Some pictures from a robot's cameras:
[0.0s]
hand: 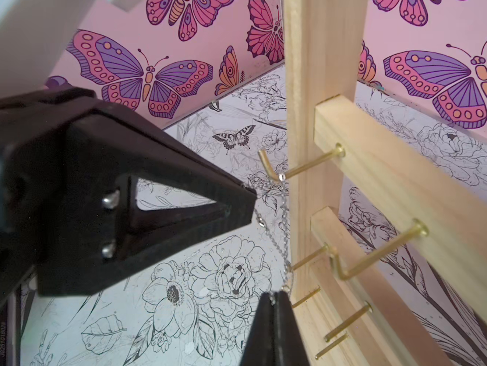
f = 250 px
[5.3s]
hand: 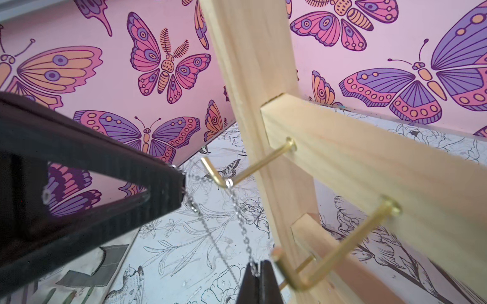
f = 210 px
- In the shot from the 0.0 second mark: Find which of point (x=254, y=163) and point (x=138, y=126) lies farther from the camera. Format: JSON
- {"result": "point (x=254, y=163)"}
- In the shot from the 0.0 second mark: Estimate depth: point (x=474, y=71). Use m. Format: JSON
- {"result_m": 0.358}
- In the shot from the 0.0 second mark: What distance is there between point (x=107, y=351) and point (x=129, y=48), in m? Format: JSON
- {"result_m": 0.495}
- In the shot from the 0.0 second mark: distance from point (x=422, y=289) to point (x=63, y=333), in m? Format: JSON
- {"result_m": 0.456}
